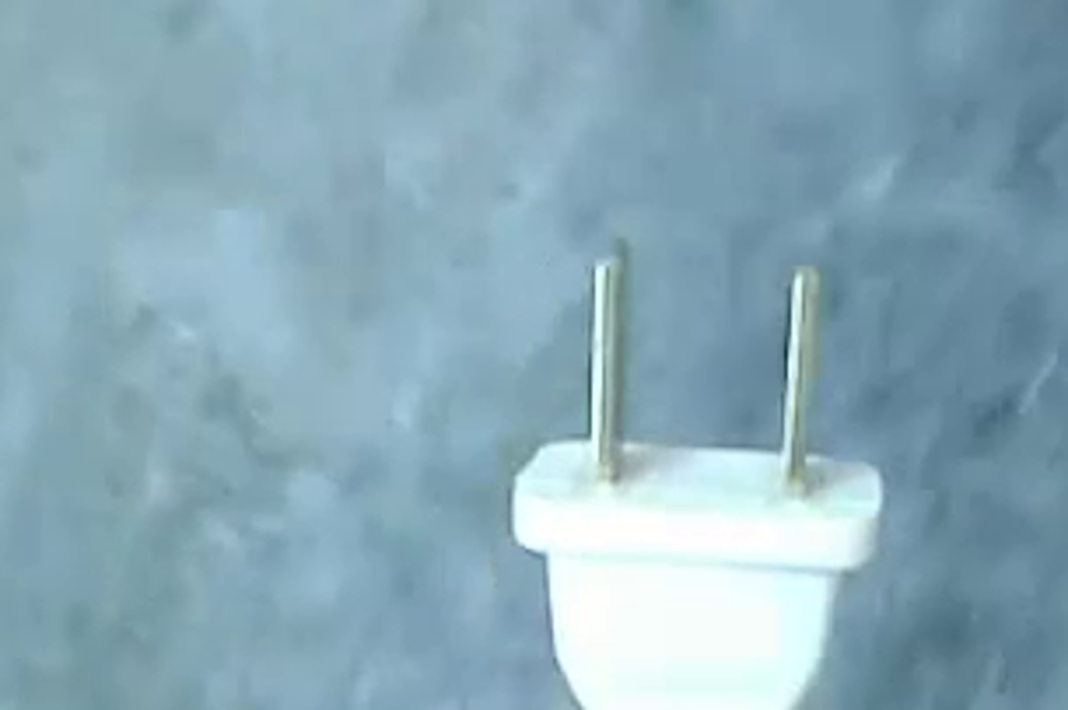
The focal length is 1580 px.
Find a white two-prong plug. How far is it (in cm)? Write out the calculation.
Location: (702, 561)
Opposite edges: (547, 556), (825, 651)
Apparent span = sqrt((825 - 547)^2 + (651 - 556)^2) = 294 px
Actual span: about 2.2 cm
Depth = focal length * actual span / apparent span = 1580 * 2.2 / 294 = 11.8 cm
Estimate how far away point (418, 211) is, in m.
0.147
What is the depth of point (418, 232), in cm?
14.7
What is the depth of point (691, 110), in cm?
14.2
